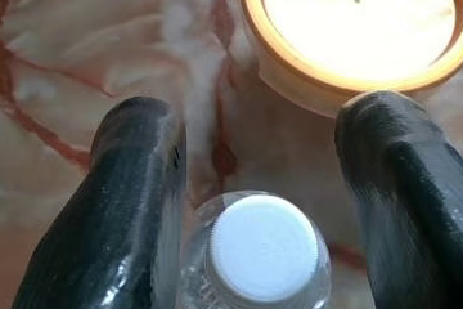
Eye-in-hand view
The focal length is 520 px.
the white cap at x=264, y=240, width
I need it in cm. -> Somewhere near 2.7 centimeters.
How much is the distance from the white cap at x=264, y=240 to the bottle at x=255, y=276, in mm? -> 9 millimeters or so.
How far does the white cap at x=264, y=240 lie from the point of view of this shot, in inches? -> The white cap at x=264, y=240 sits about 5.2 inches away.
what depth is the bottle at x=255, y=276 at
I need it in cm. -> Depth: 12.9 centimeters.
